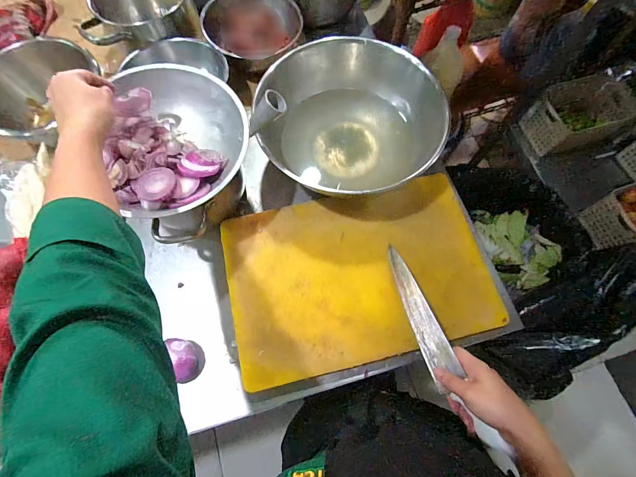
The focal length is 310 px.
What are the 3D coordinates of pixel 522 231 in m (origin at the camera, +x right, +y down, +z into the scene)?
(0.697, -0.023, 1.048)

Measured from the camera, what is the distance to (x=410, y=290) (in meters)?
0.500

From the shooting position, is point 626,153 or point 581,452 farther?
point 581,452

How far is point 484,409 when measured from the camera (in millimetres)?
368

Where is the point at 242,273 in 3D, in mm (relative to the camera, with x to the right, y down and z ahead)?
(-133, 62, 541)

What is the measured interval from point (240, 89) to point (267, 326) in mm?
572

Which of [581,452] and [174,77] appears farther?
[581,452]

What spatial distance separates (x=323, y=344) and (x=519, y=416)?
0.273 m

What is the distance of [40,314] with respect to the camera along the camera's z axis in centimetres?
22.1

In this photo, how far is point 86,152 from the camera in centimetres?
33.7

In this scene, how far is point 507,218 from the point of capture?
1.067m

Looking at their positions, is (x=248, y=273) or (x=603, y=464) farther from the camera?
(x=603, y=464)

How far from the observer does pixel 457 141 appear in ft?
5.511

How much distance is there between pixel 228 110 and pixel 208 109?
4.1 cm

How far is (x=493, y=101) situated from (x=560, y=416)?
149.3cm

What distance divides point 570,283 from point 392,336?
772 mm

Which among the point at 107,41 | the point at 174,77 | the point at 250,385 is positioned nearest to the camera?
the point at 250,385

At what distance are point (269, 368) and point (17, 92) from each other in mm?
773

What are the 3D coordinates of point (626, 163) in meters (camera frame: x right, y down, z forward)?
(1.144, -0.278, 1.140)

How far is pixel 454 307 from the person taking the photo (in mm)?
537

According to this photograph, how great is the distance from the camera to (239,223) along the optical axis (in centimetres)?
58.2

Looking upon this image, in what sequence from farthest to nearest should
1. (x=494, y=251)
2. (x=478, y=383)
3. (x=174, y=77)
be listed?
1. (x=494, y=251)
2. (x=174, y=77)
3. (x=478, y=383)

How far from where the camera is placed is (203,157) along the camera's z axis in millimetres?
500
